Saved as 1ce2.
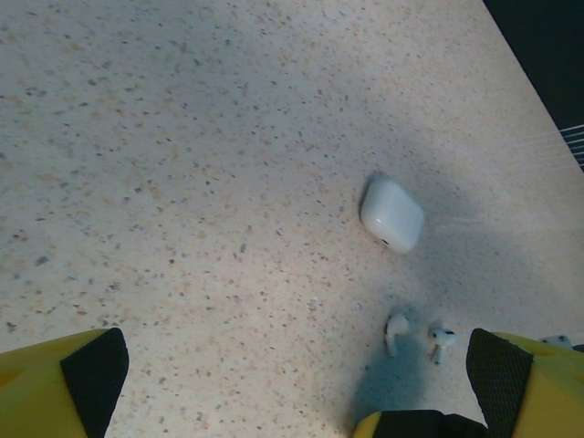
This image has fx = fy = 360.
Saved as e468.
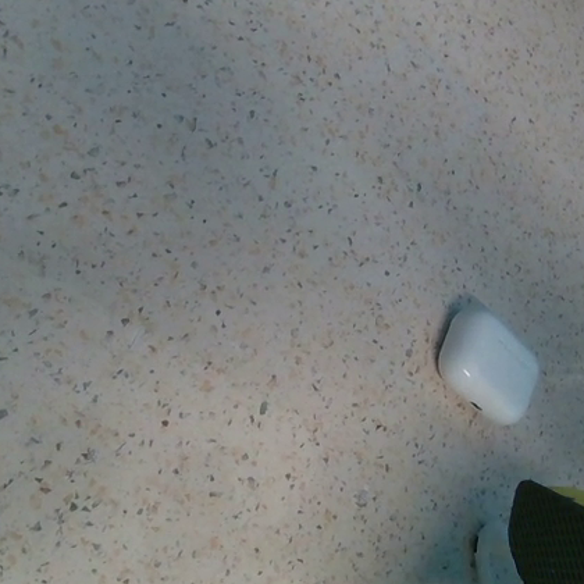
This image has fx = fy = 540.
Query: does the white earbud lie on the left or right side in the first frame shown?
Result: right
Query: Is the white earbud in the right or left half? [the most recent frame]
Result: right
